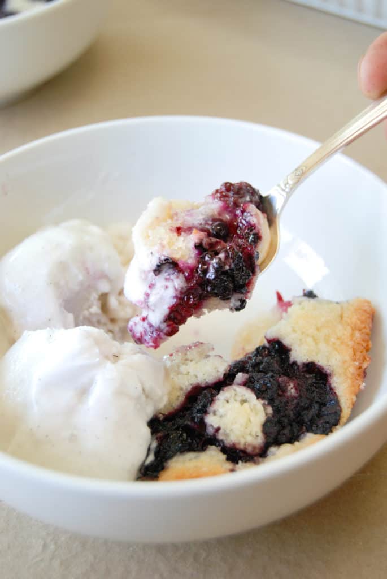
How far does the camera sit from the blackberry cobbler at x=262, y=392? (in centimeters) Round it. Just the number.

29

